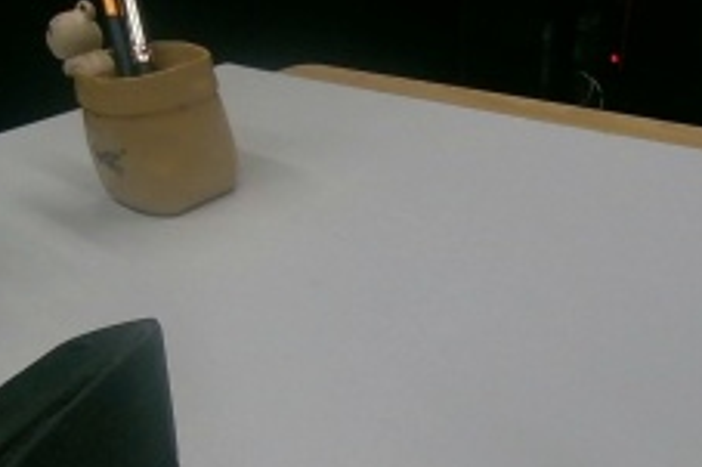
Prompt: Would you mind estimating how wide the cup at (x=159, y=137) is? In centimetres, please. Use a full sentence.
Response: For the cup at (x=159, y=137), the width is 7.3 cm.

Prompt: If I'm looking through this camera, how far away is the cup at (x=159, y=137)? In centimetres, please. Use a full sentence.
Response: Along the camera's viewing axis, the cup at (x=159, y=137) is 34.9 cm out.

